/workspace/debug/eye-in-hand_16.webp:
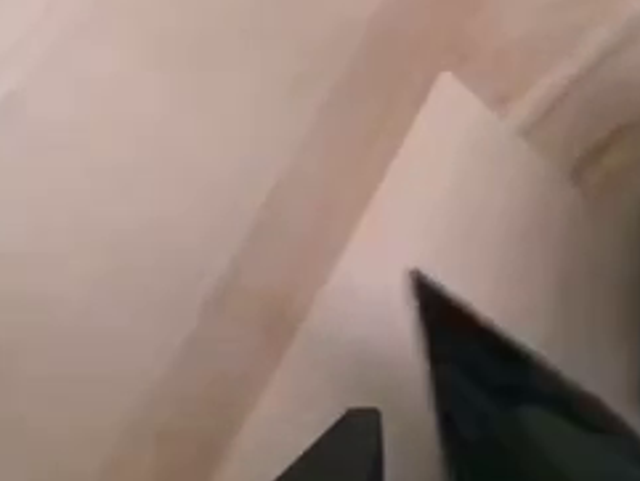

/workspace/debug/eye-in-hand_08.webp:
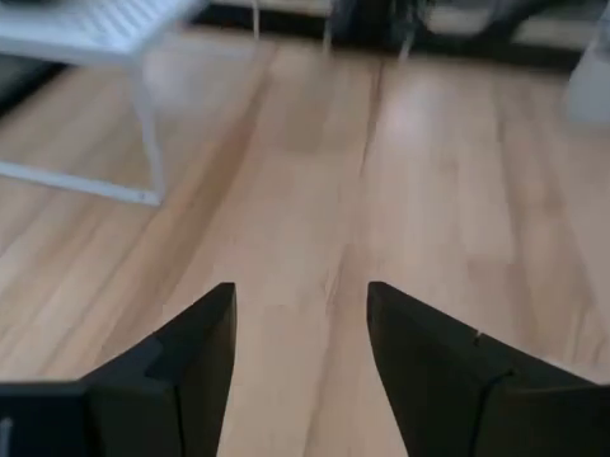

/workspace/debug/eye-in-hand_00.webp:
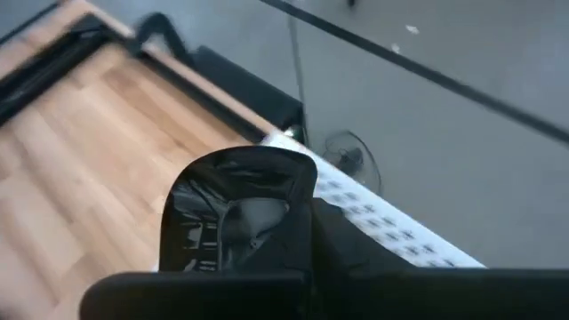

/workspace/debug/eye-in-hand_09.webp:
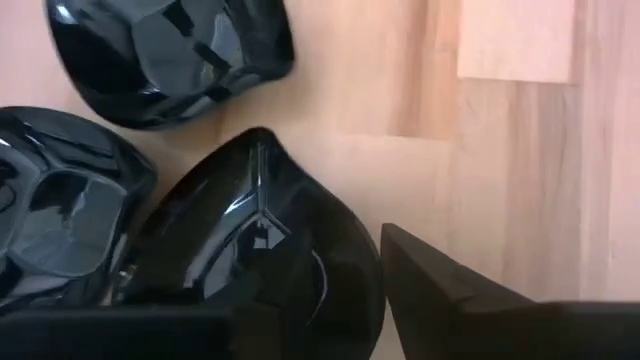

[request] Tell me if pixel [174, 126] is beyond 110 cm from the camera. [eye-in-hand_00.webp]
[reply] No
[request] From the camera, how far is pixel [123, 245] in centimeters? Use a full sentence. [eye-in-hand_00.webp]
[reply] The z-distance from the camera to pixel [123, 245] is 37.4 cm.
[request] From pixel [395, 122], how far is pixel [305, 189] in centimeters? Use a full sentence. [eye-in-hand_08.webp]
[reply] The 3D distance between pixel [395, 122] and pixel [305, 189] comes to 15.5 cm.
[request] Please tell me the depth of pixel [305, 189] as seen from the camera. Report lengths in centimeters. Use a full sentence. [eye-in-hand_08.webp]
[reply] The distance from the camera to pixel [305, 189] comes out to 37.4 cm.
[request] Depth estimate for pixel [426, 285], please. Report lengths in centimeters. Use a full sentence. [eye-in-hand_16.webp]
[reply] Pixel [426, 285] has a depth from the camera of 13.0 cm.
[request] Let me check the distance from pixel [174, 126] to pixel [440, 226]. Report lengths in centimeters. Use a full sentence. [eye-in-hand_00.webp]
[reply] The 3D distance between pixel [174, 126] and pixel [440, 226] comes to 108.1 cm.
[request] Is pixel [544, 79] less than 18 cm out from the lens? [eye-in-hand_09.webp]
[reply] Yes
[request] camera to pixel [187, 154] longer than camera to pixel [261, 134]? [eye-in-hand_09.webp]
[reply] Yes
